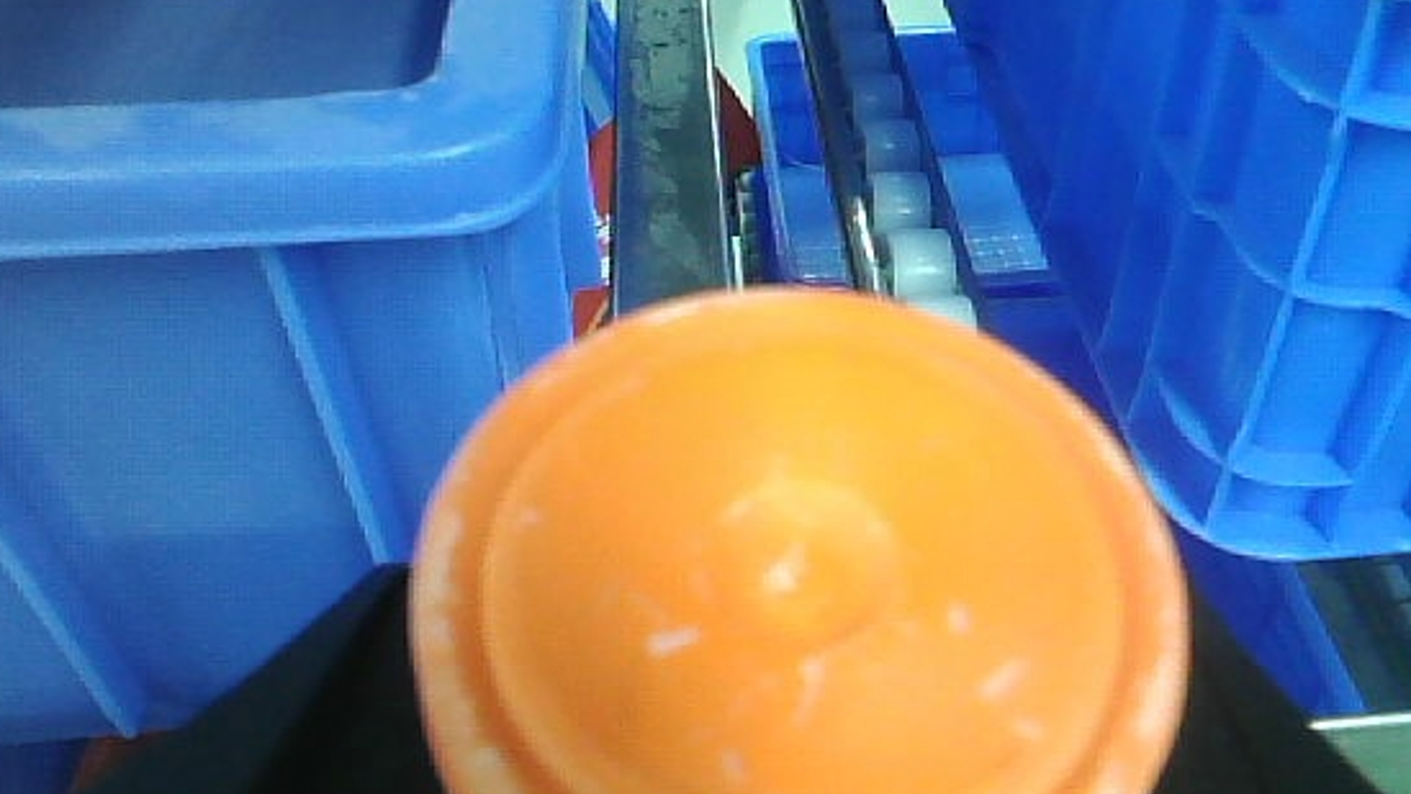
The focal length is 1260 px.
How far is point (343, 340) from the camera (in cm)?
21.3
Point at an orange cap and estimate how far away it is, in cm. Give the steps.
Position in the image: (800, 605)
Endpoints: (412, 620), (1186, 620)
Size in the image = 1186 - 412 = 774 px
True size ≈ 4.8 cm
Depth = focal length · true size / size in the image = 1260 · 4.8 / 774 = 7.8 cm
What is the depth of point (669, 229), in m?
0.399
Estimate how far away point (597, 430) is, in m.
0.084
